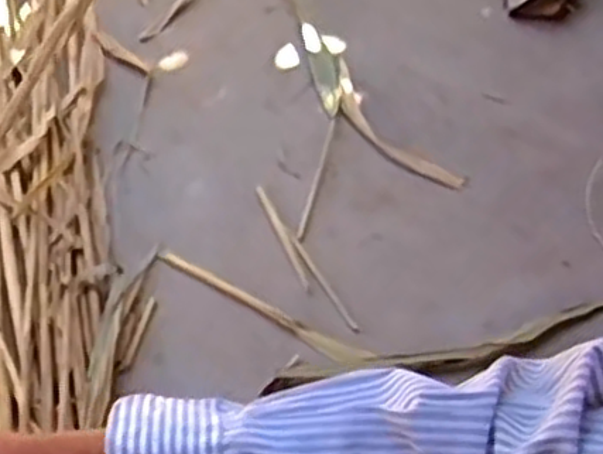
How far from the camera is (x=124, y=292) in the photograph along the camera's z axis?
3.643ft

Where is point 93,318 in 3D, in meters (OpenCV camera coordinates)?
(-0.248, 0.111, 1.080)

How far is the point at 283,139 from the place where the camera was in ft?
4.133

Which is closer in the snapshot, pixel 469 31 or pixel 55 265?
pixel 55 265

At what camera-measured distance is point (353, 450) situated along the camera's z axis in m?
0.417

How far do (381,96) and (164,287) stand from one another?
0.423 metres

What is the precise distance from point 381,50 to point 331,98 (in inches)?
5.23

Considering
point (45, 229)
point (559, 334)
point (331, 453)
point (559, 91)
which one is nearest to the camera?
point (331, 453)

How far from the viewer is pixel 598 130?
125.0 centimetres

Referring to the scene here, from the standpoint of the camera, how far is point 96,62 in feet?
4.405

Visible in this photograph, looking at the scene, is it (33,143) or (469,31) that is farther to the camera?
(469,31)

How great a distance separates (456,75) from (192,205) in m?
0.445

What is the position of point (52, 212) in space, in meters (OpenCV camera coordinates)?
(-0.313, -0.016, 1.155)

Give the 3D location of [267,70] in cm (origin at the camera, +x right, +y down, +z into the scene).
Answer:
(-4.9, -23.1, 135.0)

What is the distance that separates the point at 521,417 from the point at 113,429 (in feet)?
0.652

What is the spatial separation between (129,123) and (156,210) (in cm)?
15.6

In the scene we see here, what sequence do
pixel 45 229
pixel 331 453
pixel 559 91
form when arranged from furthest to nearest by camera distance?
pixel 559 91, pixel 45 229, pixel 331 453

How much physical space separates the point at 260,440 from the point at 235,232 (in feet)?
2.498

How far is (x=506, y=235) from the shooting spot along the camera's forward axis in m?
1.139

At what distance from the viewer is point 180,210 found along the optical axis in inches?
47.71

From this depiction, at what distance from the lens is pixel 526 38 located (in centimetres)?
137.0

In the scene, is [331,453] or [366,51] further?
[366,51]

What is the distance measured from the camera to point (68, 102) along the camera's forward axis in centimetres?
128.8
